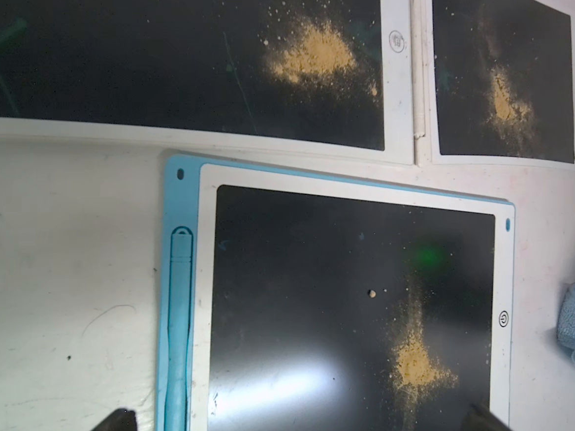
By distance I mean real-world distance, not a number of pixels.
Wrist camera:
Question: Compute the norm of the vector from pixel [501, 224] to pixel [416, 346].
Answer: approximately 13.2 centimeters

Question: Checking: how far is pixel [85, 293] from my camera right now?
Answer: approximately 14.7 centimeters

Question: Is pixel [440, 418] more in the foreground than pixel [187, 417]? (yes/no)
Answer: no

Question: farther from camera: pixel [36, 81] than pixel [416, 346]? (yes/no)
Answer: no

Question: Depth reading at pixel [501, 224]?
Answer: approximately 28.0 centimeters

